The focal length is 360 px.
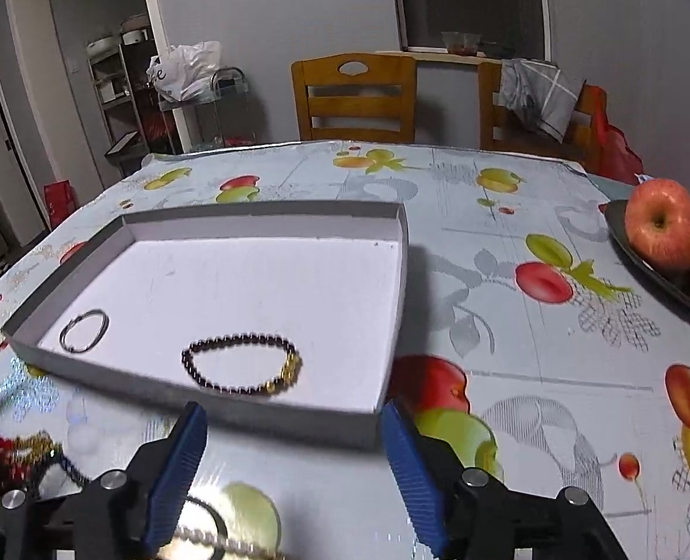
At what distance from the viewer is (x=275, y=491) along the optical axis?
142 millimetres

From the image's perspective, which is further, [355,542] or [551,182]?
[551,182]

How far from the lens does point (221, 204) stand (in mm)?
313

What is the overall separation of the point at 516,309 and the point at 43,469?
328 mm

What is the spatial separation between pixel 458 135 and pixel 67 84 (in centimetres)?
235.0

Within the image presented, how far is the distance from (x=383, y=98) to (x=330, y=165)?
706 millimetres

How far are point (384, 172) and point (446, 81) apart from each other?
0.882 meters

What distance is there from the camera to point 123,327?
236mm

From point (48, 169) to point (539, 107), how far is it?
261.3 cm

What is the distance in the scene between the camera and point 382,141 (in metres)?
1.110

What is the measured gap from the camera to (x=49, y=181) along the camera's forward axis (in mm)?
1753

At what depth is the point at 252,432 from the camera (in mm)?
168

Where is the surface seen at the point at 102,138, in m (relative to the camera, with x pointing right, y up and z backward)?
(-1.660, 1.076, -2.015)

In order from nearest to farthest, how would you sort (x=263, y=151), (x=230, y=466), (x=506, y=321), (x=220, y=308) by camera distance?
1. (x=230, y=466)
2. (x=506, y=321)
3. (x=220, y=308)
4. (x=263, y=151)

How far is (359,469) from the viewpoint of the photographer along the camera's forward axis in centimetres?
15.2

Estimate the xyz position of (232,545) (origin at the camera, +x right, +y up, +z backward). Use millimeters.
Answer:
(-43, -110, -115)

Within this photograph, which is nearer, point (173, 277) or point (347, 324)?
point (347, 324)

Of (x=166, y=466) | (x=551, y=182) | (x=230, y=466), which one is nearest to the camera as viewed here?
(x=166, y=466)

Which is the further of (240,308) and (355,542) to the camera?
(240,308)

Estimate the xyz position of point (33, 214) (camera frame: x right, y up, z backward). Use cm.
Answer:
(-280.3, 71.7, -237.5)

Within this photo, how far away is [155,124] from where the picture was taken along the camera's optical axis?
2125 millimetres

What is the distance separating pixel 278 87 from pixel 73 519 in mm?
1407

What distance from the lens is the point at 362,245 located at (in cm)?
30.1
